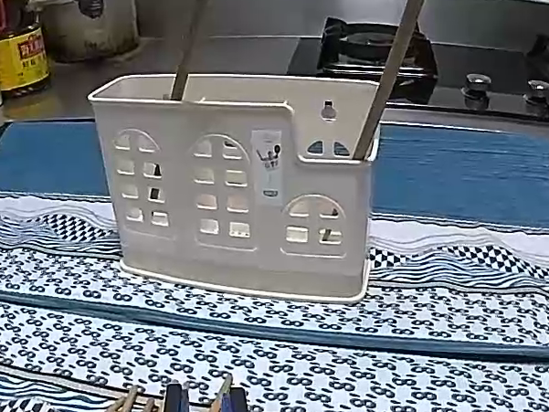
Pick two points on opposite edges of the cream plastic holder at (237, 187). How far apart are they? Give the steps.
Real size ≈ 15.7 cm
Opposite edges: (223, 289), (235, 75)
Size in pixels = sqrt((235 - 223)^2 + (289 - 75)^2) = 214 px
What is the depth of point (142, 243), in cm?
42.9
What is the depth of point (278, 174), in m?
0.350
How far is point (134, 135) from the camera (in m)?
0.375
